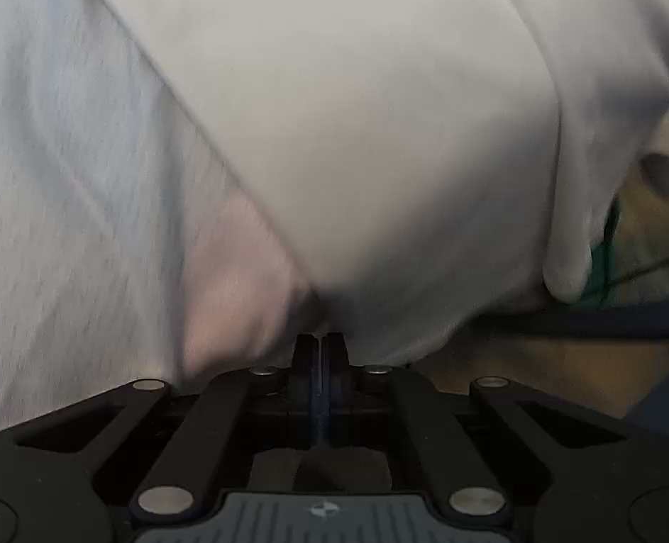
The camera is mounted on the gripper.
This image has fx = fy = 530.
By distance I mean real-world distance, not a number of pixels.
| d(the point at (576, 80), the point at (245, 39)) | 9.5 centimetres |
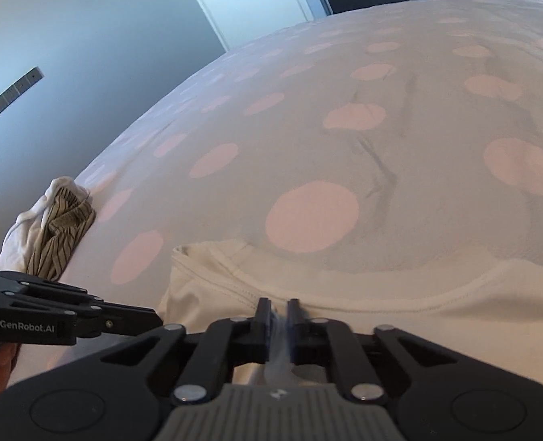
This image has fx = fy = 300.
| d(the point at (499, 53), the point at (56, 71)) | 194.9 centimetres |
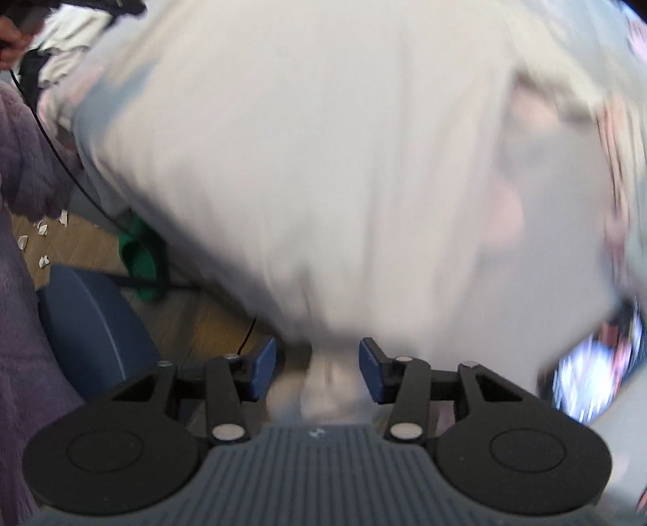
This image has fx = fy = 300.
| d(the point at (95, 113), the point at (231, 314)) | 52.5 centimetres |
